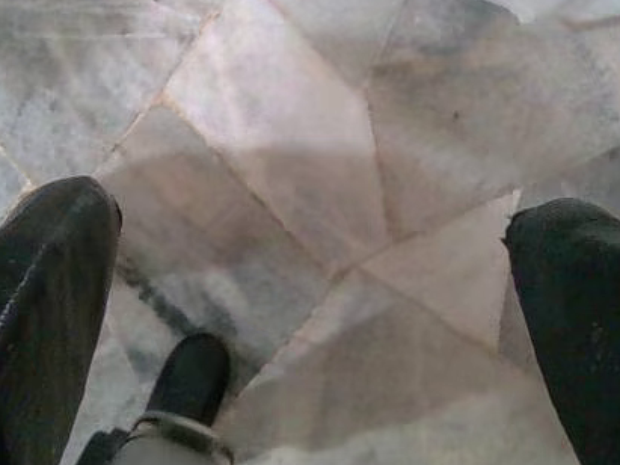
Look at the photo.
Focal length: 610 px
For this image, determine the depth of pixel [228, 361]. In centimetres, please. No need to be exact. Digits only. 64
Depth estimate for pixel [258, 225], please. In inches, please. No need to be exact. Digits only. 26
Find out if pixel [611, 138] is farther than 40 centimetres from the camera yes
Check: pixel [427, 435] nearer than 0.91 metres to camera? yes
